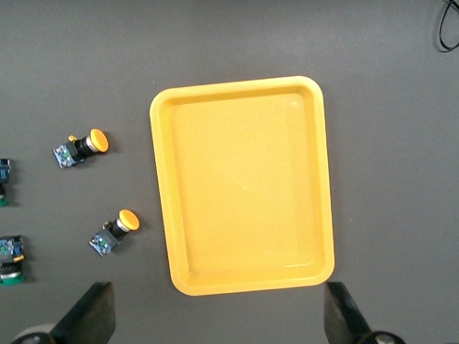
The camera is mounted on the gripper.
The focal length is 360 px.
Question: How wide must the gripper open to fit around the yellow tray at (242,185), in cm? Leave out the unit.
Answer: 26.6

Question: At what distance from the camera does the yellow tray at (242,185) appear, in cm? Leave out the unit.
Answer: 59.1

